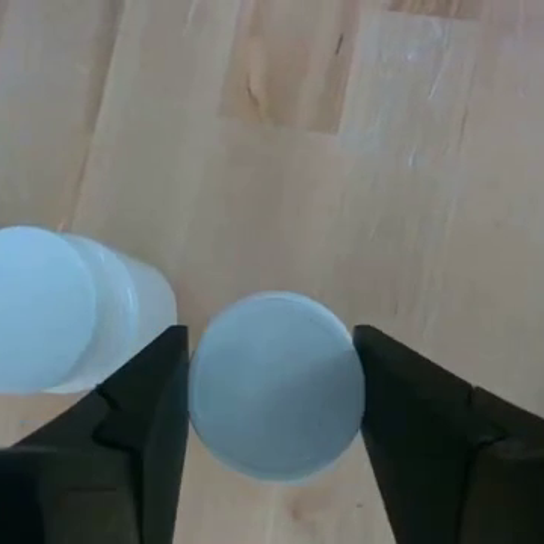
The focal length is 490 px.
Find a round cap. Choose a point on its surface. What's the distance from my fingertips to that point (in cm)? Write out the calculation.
Where the fingertips would meet: at (282, 351), depth ≈ 10.9 cm
Round cap: at (275, 369), depth ≈ 9.7 cm
Ahead = object depth − fingertip depth = 9.7 − 10.9 = -1.2 cm
Right of the fingertips ≈ -0.3 cm
Down from the fingertips ≈ 0.1 cm
Distance = √(ahead² + right² + down²) = √((-1.2)² + (-0.3)² + 0.1²) = 1.2 cm
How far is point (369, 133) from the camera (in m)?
0.17
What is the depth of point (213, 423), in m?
0.10
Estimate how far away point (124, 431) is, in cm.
6.4
